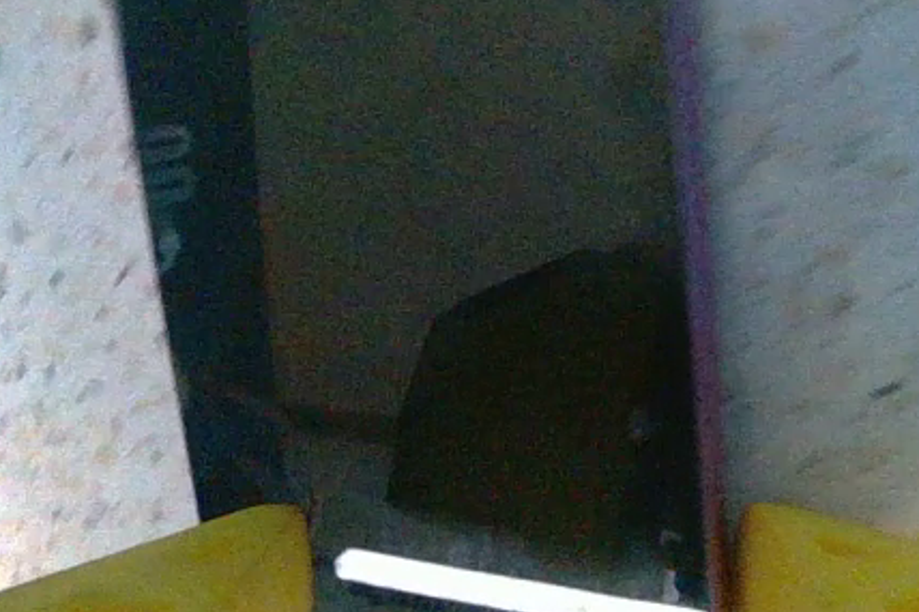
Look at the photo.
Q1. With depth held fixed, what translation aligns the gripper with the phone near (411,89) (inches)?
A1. 0.5 in to the left, 1.7 in up

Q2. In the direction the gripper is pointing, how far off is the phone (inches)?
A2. 1.1 in

